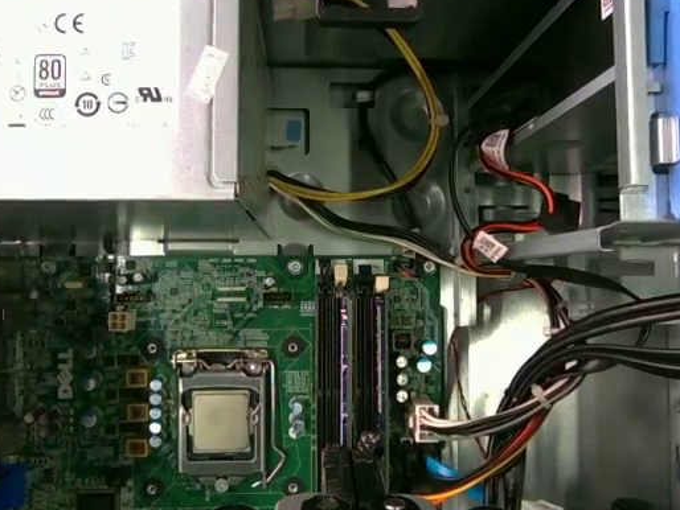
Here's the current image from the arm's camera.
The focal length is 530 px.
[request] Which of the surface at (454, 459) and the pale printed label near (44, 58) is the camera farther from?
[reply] The surface at (454, 459) is farther.
